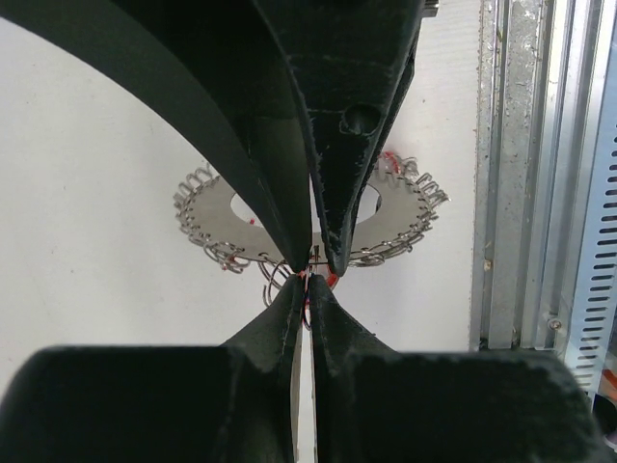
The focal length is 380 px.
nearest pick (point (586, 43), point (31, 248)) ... point (586, 43)
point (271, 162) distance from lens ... 10 cm
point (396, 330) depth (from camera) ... 37 cm
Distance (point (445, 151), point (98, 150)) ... 30 cm
